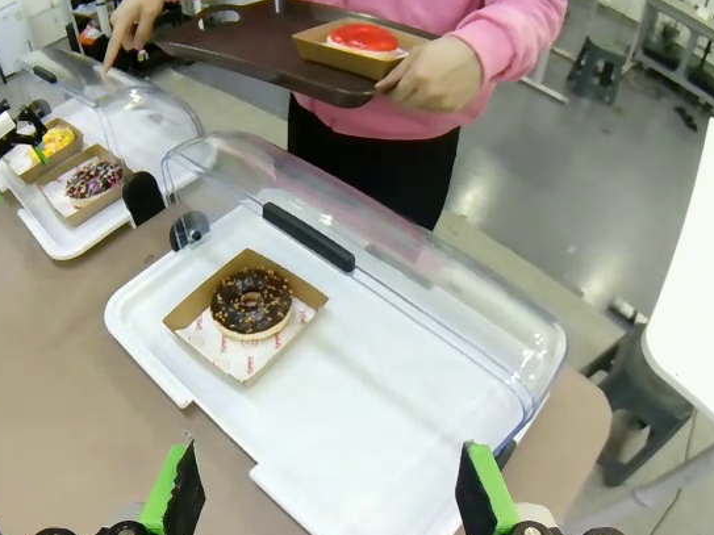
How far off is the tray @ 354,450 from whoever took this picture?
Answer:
460 millimetres
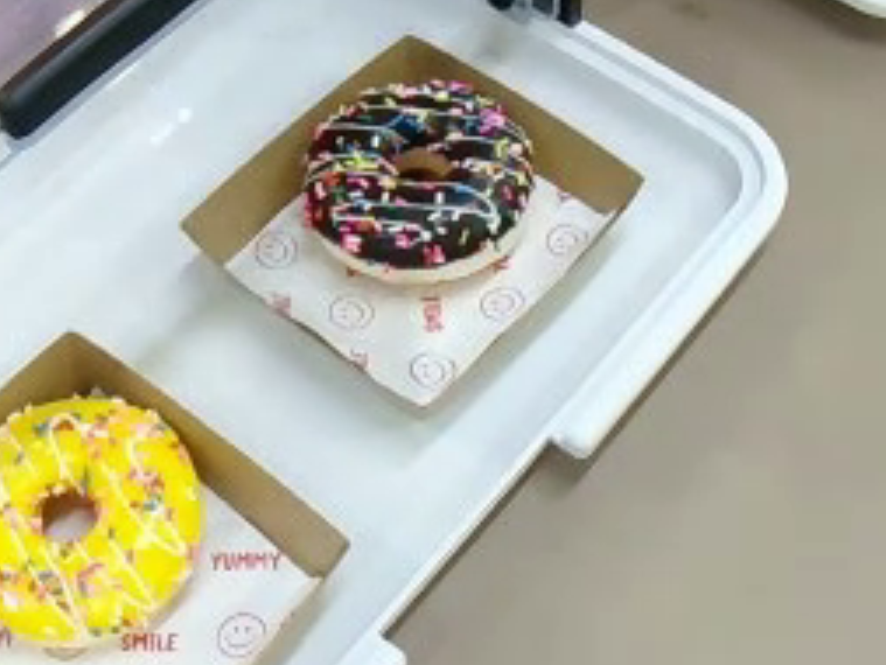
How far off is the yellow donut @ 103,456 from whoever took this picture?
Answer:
443 millimetres
